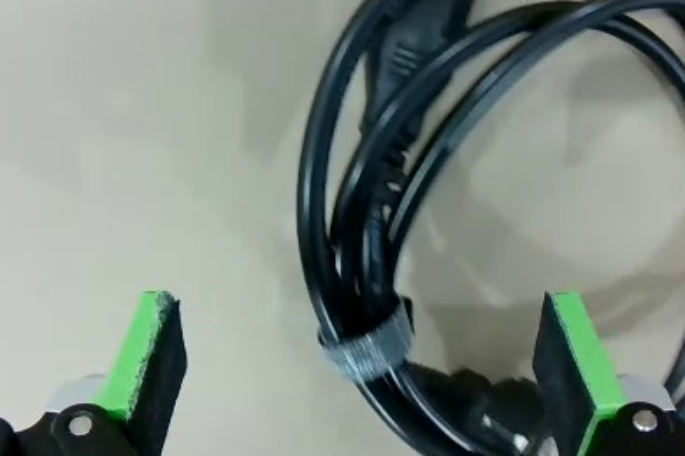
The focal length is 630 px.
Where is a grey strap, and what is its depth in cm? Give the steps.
Location: (369, 356)
Edge pixels: (333, 364), (412, 329)
Apparent size = √((412 − 333)² + (364 − 329)²) = 86 px
Real size ≈ 2.0 cm
Distance = focal length × real size ÷ apparent size = 630 × 2.0 ÷ 86 = 14.7 cm
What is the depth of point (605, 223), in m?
0.185
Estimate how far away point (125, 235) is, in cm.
19.4
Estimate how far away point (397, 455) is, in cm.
21.9
